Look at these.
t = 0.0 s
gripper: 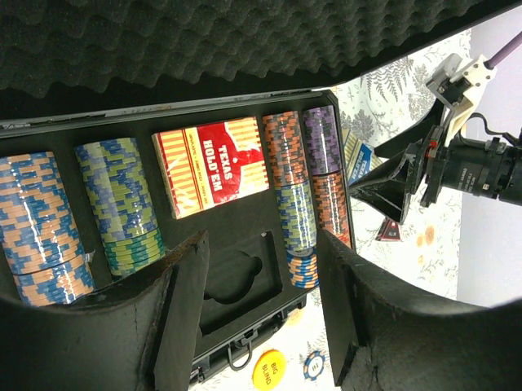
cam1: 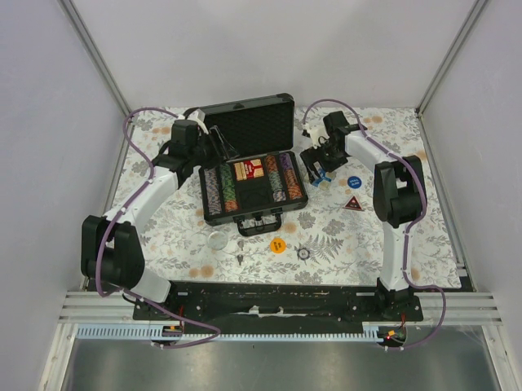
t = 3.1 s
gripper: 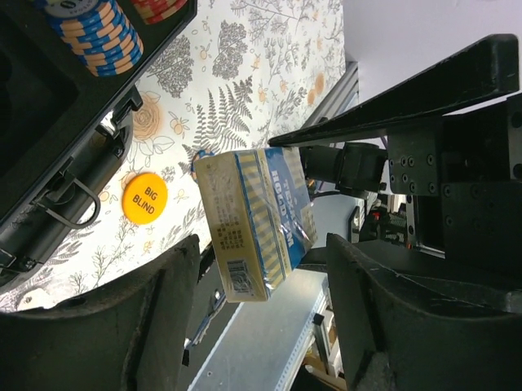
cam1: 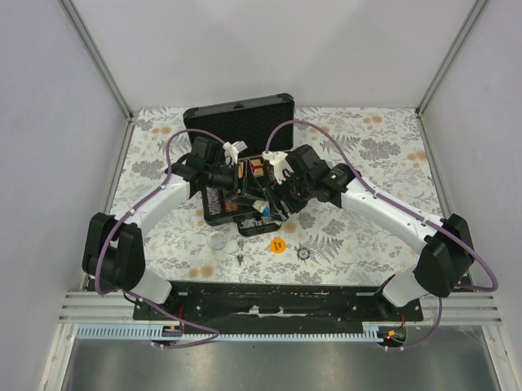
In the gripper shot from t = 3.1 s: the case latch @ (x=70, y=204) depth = 0.216 metres.
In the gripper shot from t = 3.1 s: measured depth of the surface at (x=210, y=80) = 0.340 metres.
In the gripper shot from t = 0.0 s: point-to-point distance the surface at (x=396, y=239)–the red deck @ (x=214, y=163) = 0.389 metres.
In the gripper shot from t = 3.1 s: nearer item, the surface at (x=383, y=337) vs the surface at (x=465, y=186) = The surface at (x=383, y=337).
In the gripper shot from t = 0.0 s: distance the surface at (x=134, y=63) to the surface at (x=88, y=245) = 0.125 metres.
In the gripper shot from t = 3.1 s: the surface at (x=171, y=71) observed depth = 0.293 metres.
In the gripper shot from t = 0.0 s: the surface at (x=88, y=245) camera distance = 0.218 metres.
